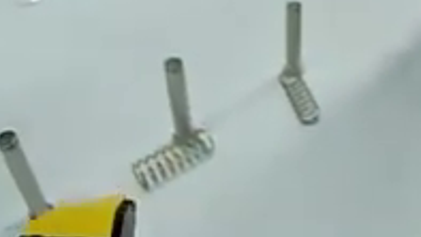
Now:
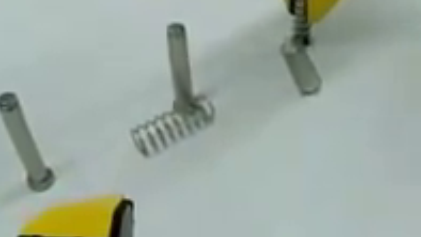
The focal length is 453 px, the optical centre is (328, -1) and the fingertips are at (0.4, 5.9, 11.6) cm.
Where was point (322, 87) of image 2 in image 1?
[321, 116]
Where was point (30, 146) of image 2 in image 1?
[31, 182]
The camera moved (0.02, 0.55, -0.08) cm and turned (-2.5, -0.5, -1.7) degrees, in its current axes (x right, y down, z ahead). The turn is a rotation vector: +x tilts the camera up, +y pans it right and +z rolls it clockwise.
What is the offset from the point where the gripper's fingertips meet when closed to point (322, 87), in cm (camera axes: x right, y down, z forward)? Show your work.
In image 1: (321, 116)
Lens distortion: small
Without the rotation = (321, 116) rotated by (2.5, 0.5, 1.7) degrees = (322, 95)
Disparity in y = 95 - 87 = 8 px, too small to triangulate
Estimated depth ≈ 30.3 cm
Right of the camera = (x - centre x) · depth / focal length = (322 - 328) · 30.3 / 453 = -0.4 cm
Down from the camera = (y - centre y) · depth / focal length = (87 - (-1)) · 30.3 / 453 = 5.9 cm
From the fingertips = (right, down, depth) - fingertips = (-0.4, 5.9, 30.3) - (0.4, 5.9, 11.6) = (-0.8, 0.0, 18.7) cm
Between the fingers? no
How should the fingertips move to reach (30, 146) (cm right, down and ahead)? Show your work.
In image 1: (31, 182)
Lens distortion: too large to triangulate
Estimated depth ≈ 18.6 cm
Right of the camera ≈ -15.2 cm
Down from the camera ≈ 7.5 cm
From the fingertips = (right, down, depth) - fingertips = (-15.2, 7.5, 18.6) - (0.4, 5.9, 11.6) = (-15.6, 1.6, 7.0) cm
Between the fingers? no
